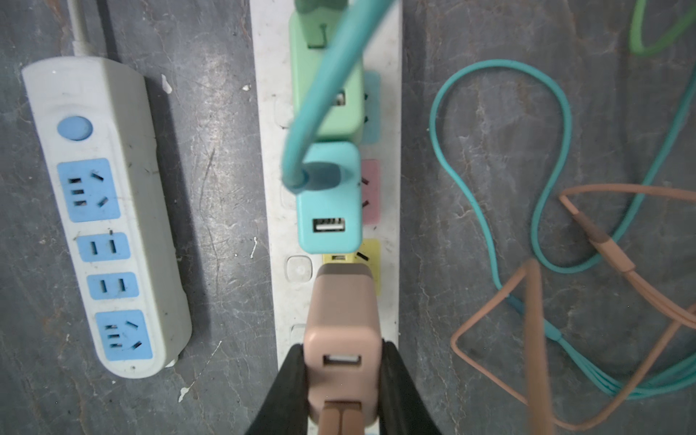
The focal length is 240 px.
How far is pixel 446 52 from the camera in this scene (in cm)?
15.0

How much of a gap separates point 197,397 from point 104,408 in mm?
84

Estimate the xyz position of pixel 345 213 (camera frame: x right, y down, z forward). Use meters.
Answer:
(0.002, -0.001, 0.092)

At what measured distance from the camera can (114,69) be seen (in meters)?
0.140

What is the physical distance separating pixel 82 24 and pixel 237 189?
0.125 metres

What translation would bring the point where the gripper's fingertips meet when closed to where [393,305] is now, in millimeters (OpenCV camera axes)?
(33, 0, 53)

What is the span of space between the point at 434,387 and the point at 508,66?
215 mm

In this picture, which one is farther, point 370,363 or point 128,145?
point 128,145

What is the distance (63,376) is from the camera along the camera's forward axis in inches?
8.02

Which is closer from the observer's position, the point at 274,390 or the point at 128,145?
the point at 274,390

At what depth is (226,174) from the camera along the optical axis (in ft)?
0.556

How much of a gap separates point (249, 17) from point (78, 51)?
10.3 cm

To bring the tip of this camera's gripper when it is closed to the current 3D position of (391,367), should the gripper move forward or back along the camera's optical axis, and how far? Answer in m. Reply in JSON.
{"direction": "back", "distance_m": 0.021}

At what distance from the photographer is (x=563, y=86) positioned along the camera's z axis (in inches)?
5.92

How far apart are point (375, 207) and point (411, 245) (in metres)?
0.051

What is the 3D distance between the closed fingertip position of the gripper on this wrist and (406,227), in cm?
9.8

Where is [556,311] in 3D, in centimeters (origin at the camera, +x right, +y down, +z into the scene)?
(15.5, 6.4, 17.4)

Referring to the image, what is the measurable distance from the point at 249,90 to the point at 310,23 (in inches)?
4.20

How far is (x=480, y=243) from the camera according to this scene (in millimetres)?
169

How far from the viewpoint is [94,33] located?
15.9cm

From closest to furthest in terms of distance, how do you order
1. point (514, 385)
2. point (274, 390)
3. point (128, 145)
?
1. point (274, 390)
2. point (128, 145)
3. point (514, 385)

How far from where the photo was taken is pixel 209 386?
0.649 feet

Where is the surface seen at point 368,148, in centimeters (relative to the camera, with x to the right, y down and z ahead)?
(1.5, -3.4, 13.3)

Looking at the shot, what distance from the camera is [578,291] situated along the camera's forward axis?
171 millimetres

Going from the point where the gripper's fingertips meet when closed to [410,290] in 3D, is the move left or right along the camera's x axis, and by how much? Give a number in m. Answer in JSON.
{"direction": "right", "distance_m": 0.052}

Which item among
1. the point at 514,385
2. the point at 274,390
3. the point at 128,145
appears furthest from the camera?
the point at 514,385

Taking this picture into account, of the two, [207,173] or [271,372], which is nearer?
[207,173]
